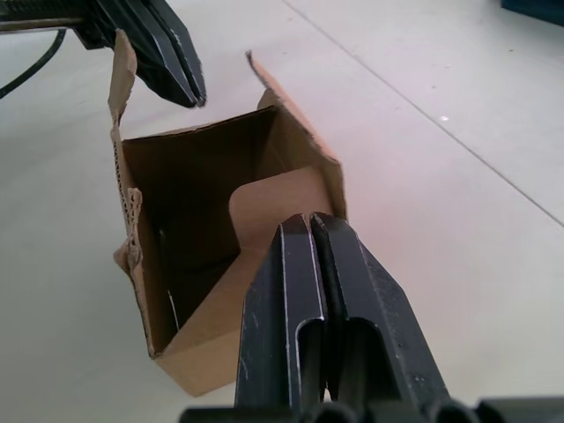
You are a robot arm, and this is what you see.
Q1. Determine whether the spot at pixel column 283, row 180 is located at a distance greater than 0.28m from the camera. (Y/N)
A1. N

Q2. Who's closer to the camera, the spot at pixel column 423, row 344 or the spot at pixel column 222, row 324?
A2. the spot at pixel column 423, row 344

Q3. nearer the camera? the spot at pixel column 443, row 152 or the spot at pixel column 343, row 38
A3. the spot at pixel column 443, row 152

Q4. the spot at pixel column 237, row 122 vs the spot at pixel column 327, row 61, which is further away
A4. the spot at pixel column 327, row 61

